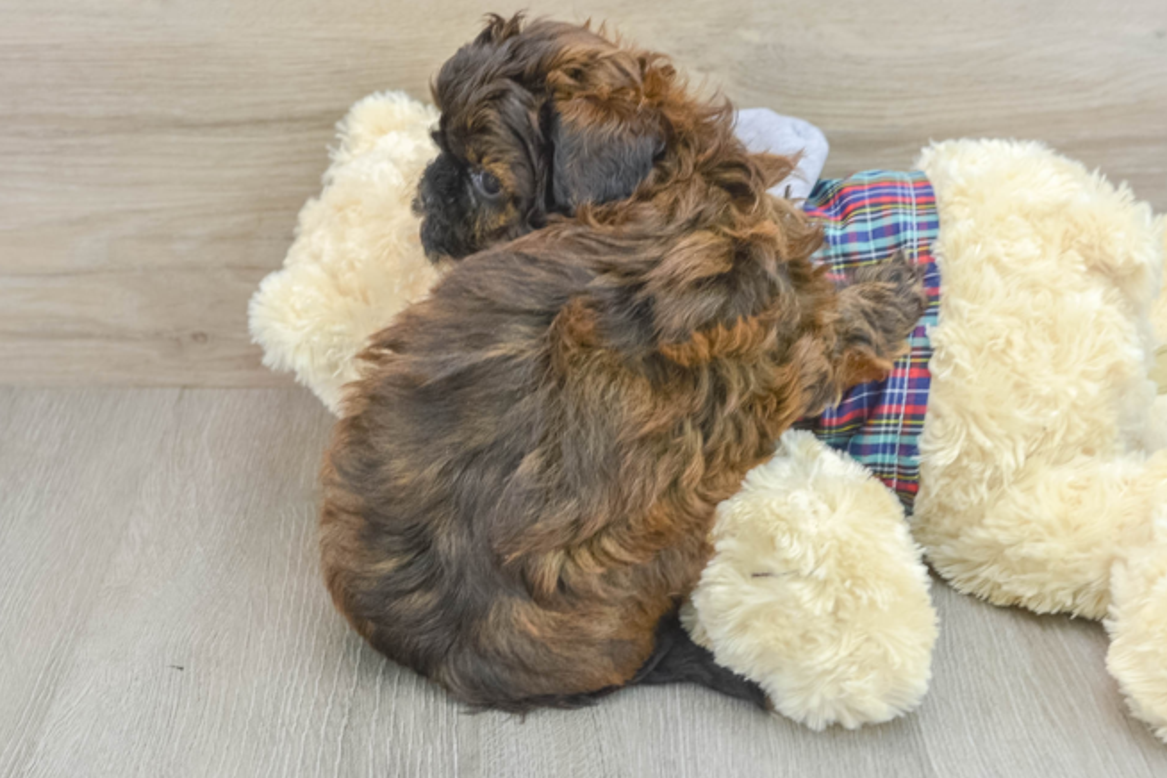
From this vantage point, how far off is the teddy bear at (998, 450)? Give it in inches. Digits only.

24.2

